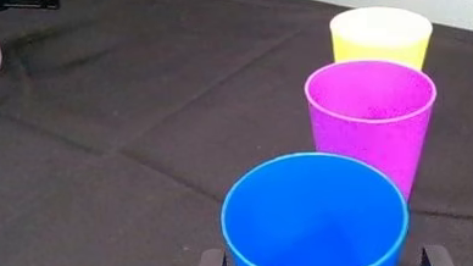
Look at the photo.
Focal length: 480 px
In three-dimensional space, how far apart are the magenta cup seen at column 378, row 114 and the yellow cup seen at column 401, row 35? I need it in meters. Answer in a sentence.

The distance of the magenta cup seen at column 378, row 114 from the yellow cup seen at column 401, row 35 is about 0.068 meters.

